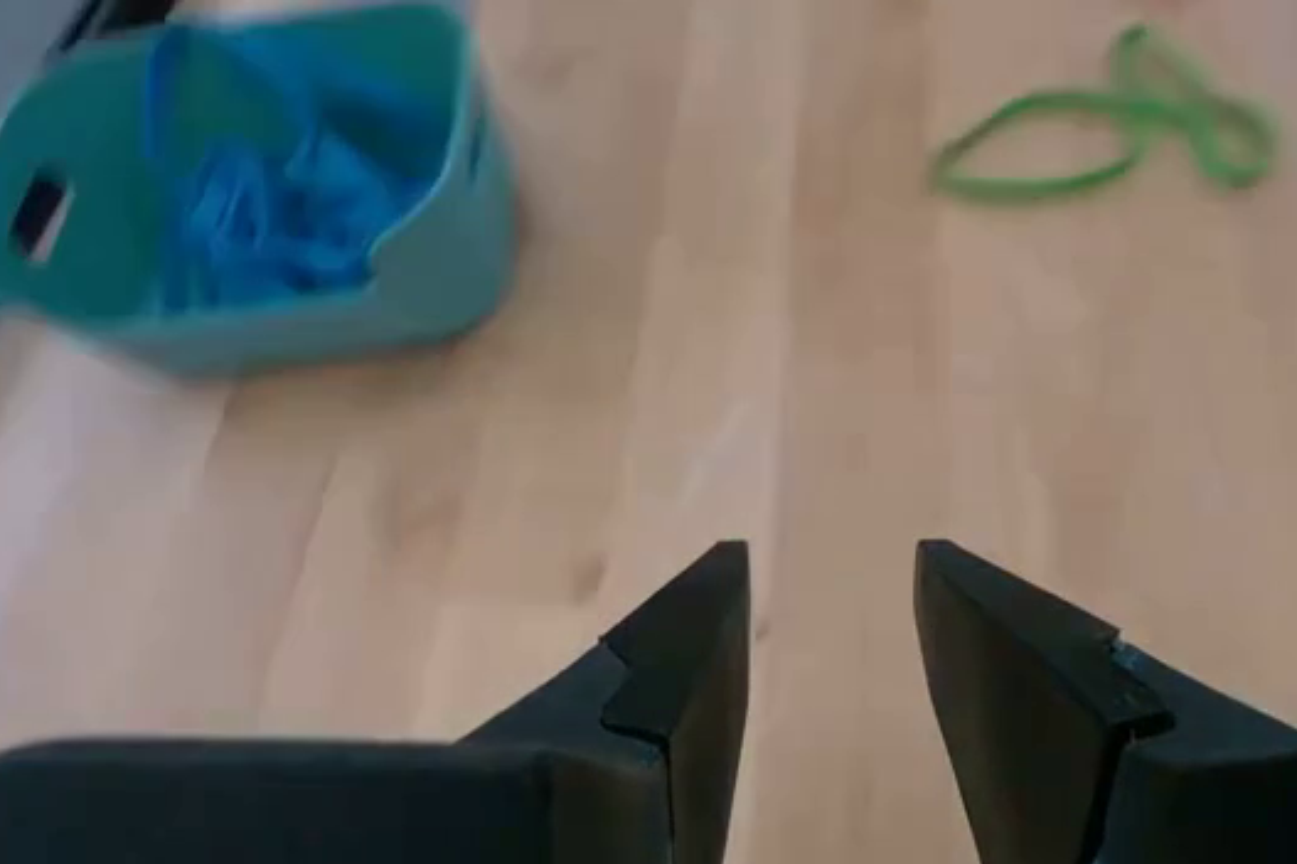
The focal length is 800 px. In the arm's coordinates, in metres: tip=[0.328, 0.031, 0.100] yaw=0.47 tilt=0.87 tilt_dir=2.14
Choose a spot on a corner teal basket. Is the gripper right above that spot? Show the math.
Corner teal basket: at (70, 136)
Where the gripper would land: (851, 731)
Offset right in the image: about -0.248 m
Offset up in the image: about 0.183 m
Image right, in the arm's axes = (cos(yaw), sin(yaw)) = (cos(0.47), sin(0.47)) = (0.892, 0.453)
Image up, in the arm's axes = (-sin(yaw), cos(yaw)) = (-0.453, 0.892)
Move = offset right * image right + offset up * image up = -0.248 * (0.892, 0.453) + 0.183 * (-0.453, 0.892) = (-0.304, 0.051) m
Target = tip + move = (0.328, 0.031) + (-0.304, 0.051) = (0.024, 0.082) m
Length of the move = sqrt((-0.304)^2 + 0.051^2) = 0.308 m
Lined up (within 0.02 m)? 0.308 >= 0.02, so no
